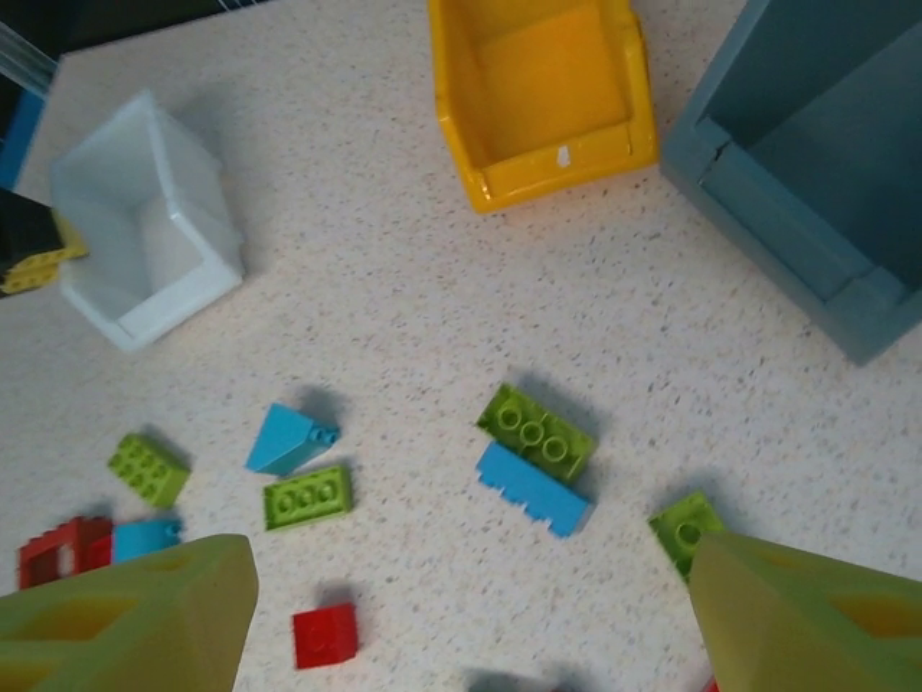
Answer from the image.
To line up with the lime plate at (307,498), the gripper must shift left.
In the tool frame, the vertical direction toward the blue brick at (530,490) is down.
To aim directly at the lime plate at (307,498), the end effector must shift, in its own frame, down.
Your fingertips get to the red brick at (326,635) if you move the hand 84 millimeters left, 227 millimeters down and 156 millimeters forward.
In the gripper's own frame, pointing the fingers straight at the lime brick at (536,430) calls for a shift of 40 millimeters right and 114 millimeters down.
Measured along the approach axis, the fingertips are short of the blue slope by 239 millimeters.
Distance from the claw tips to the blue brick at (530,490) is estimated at 222 millimeters.
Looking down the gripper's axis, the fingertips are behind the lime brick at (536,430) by 207 millimeters.
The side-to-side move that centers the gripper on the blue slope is 121 millimeters left.
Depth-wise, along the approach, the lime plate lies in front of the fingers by 230 millimeters.
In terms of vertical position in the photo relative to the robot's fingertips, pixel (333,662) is further down.
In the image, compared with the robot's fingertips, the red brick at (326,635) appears lower.
